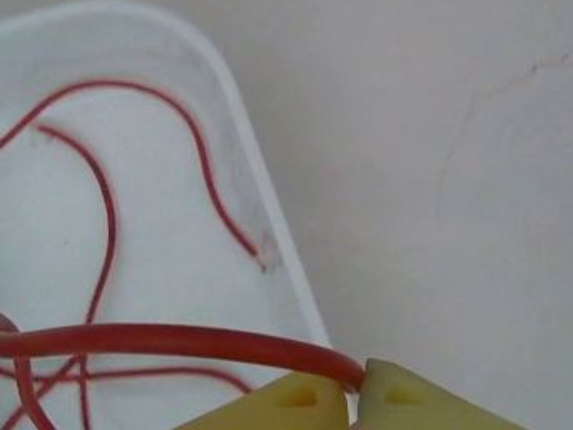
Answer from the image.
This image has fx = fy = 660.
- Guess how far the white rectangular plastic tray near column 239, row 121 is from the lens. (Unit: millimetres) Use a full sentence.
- The white rectangular plastic tray near column 239, row 121 appears at a camera distance of 241 millimetres.
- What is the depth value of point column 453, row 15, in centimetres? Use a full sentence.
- From the viewpoint of this photo, point column 453, row 15 is 31.9 centimetres away.
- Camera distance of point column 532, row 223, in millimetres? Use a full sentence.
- The camera sees point column 532, row 223 at a depth of 307 millimetres.
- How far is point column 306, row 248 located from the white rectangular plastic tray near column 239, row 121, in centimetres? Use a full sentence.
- Measured point to point, point column 306, row 248 and the white rectangular plastic tray near column 239, row 121 are 8.2 centimetres apart.
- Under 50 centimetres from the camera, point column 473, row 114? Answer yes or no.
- Yes
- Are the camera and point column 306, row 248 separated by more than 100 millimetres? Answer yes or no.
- Yes
